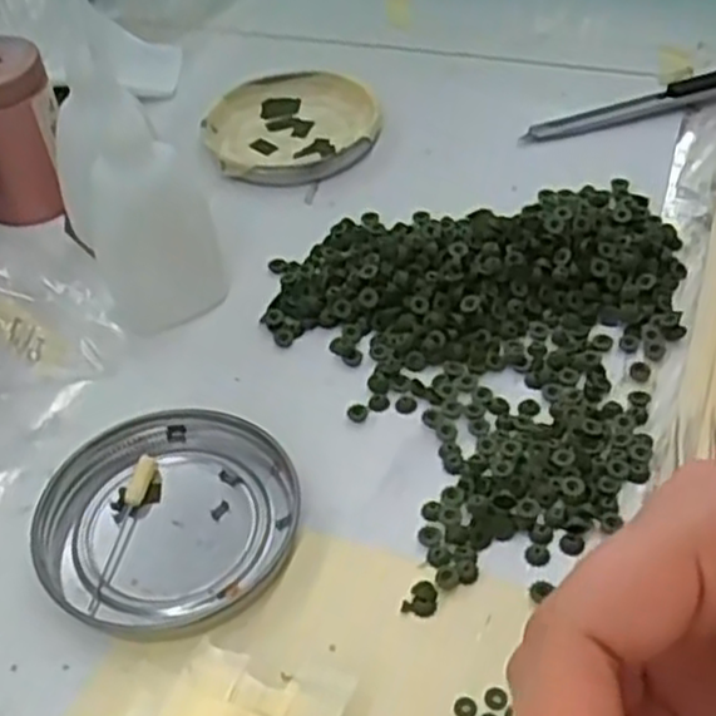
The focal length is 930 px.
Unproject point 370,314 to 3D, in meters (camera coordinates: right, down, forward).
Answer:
(0.005, -0.016, 0.341)

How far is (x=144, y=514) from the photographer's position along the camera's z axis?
29.3 centimetres

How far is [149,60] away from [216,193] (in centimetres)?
12.5

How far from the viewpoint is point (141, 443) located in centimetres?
30.9

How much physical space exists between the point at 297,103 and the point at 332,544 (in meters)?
0.251

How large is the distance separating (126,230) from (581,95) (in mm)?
236

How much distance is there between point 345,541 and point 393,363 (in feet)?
0.239

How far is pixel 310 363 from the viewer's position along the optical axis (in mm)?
334

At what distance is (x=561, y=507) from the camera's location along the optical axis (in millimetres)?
278

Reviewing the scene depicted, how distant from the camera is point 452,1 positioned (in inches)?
20.47

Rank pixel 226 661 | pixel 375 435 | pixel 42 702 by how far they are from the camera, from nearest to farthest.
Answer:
1. pixel 226 661
2. pixel 42 702
3. pixel 375 435

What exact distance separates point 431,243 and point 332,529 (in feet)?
0.394

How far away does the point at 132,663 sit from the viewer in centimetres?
25.6

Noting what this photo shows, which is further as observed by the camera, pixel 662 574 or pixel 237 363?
pixel 237 363

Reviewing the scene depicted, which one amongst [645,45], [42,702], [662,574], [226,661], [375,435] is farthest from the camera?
[645,45]

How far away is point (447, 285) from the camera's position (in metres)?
0.336

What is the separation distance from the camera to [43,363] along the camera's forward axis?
1.124 feet

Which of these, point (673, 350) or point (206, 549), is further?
point (673, 350)

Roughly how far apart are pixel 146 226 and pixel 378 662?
0.170 m

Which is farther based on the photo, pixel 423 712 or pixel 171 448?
pixel 171 448

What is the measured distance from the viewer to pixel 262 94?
1.503 ft

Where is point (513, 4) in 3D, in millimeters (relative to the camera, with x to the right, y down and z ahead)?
(85, -192, 516)

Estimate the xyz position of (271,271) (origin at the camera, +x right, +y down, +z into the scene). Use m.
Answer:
(-0.034, -0.034, 0.369)
